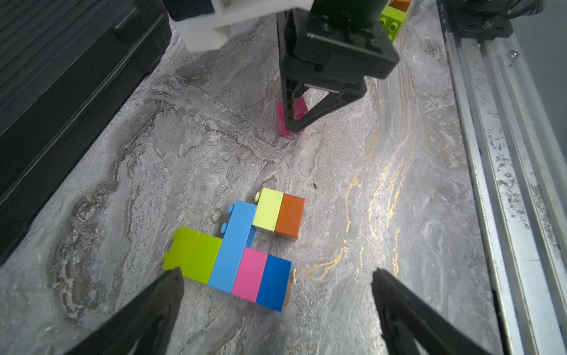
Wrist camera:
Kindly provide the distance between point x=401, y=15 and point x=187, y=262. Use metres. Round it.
About 0.35 metres.

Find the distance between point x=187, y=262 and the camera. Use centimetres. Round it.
About 16 centimetres.

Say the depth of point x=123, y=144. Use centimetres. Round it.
About 23 centimetres.

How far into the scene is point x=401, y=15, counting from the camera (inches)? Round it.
About 10 inches.

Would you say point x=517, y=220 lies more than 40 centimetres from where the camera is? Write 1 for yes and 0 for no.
0

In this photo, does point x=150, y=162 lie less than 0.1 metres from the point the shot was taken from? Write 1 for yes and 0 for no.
0

